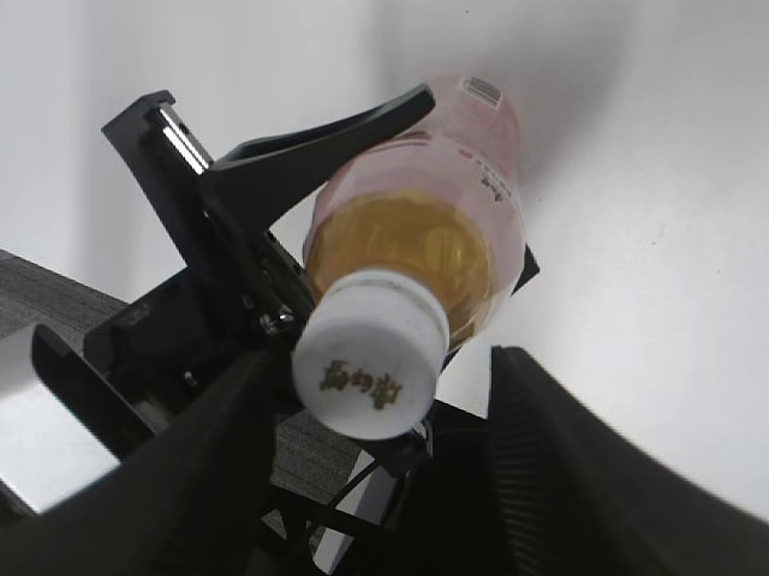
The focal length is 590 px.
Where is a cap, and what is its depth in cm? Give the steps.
Position in the image: (373, 347)
Edge pixels: (336, 431), (409, 279)
Size in the image = sqrt((409 - 336)^2 + (431 - 279)^2) = 169 px
Physical size ≈ 3.2 cm
Distance from the camera = focal length * physical size / size in the image = 590 * 3.2 / 169 = 11.2 cm
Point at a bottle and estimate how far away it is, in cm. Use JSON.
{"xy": [415, 245], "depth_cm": 12.9}
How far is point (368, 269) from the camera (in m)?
0.119
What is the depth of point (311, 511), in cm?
49.8
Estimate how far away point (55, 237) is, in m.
0.482
